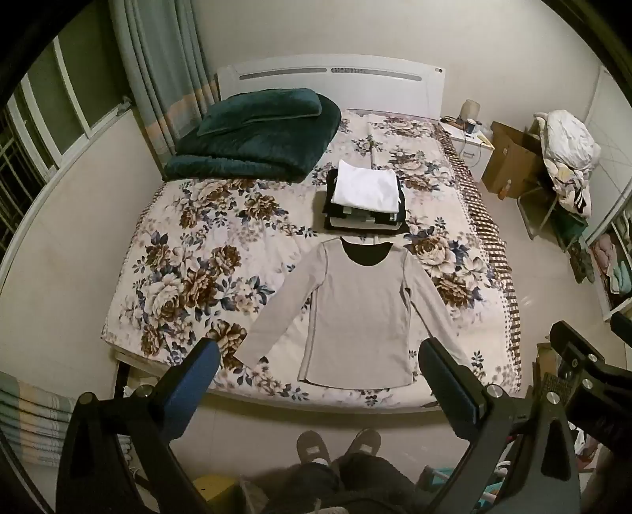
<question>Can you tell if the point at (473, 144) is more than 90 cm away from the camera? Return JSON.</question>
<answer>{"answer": true}</answer>
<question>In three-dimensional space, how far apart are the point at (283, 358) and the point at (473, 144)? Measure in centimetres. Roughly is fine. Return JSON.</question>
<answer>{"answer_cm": 196}</answer>
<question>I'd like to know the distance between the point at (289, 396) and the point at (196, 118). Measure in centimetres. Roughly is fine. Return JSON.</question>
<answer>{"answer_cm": 199}</answer>
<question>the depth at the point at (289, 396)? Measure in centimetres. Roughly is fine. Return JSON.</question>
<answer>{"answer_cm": 62}</answer>
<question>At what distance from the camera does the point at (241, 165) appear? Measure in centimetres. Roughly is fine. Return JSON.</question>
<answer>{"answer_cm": 106}</answer>
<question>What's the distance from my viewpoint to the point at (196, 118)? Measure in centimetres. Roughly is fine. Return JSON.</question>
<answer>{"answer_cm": 151}</answer>
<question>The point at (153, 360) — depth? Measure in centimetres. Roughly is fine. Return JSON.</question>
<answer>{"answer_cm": 65}</answer>
